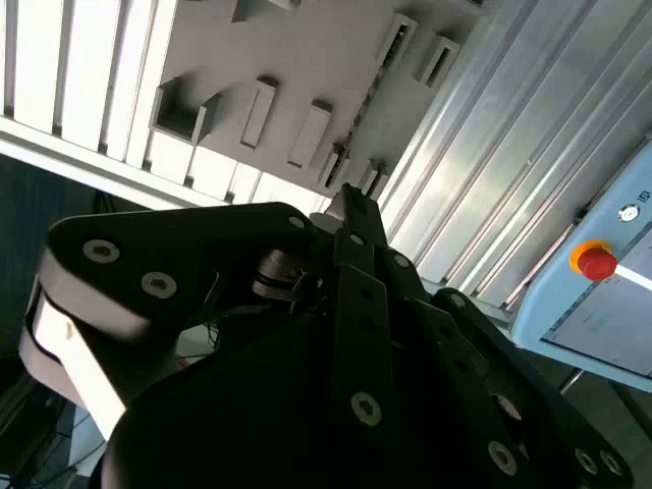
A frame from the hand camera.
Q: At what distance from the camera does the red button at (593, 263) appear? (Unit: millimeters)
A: 361 millimeters.
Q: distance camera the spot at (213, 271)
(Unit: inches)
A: 3.9 inches.
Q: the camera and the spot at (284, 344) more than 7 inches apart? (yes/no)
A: No.
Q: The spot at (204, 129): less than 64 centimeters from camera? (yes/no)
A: Yes.
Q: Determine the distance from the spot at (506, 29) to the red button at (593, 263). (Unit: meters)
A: 0.217 meters.
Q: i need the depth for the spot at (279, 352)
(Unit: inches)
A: 3.1 inches.
